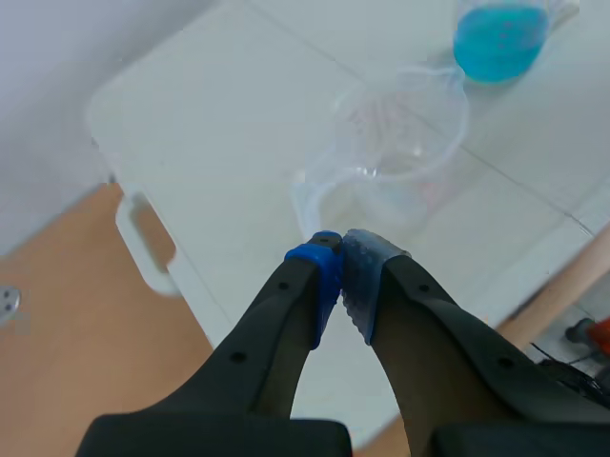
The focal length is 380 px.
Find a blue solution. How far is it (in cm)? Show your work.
Position in the image: (498, 40)
Opposite edges: (454, 43), (543, 43)
Apparent size = 543 − 454 = 89 px
Physical size ≈ 7.5 cm
Distance from the camera = focal length × physical size ÷ apparent size = 380 × 7.5 ÷ 89 = 32.0 cm
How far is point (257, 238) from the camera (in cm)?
33.4
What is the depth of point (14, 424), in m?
0.559
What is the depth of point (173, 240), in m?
0.350
